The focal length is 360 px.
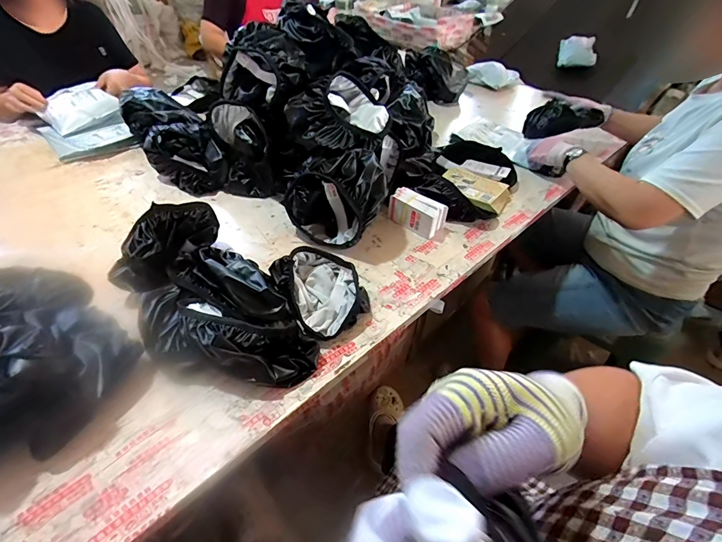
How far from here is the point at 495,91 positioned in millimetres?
1445

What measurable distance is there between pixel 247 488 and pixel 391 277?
2.195 ft

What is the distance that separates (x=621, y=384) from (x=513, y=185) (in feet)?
2.016

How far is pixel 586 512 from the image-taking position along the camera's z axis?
22.8cm

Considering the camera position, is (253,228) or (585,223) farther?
(585,223)

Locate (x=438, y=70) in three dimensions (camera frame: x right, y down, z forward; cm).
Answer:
(25.8, -66.9, 121.3)

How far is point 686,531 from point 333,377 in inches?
14.46

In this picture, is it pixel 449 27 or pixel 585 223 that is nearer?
pixel 585 223

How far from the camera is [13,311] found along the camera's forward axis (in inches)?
16.54

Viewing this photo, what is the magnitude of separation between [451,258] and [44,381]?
1.971 feet

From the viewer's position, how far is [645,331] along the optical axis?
36.05 inches

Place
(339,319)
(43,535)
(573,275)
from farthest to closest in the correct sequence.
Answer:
(573,275) > (339,319) > (43,535)

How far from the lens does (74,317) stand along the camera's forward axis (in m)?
0.492

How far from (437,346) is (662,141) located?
1.002 m

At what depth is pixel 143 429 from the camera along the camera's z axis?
0.430 meters

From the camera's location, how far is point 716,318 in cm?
170.5

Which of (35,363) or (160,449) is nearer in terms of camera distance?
(35,363)

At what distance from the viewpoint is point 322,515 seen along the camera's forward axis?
0.966 metres

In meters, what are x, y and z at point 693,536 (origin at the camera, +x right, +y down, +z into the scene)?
(0.166, 0.133, 0.182)

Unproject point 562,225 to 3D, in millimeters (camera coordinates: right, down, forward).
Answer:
(657, -148, 1188)

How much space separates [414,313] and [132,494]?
1.354 feet

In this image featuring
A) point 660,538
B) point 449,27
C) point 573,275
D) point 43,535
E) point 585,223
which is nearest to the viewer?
point 660,538

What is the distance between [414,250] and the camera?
69.9 centimetres
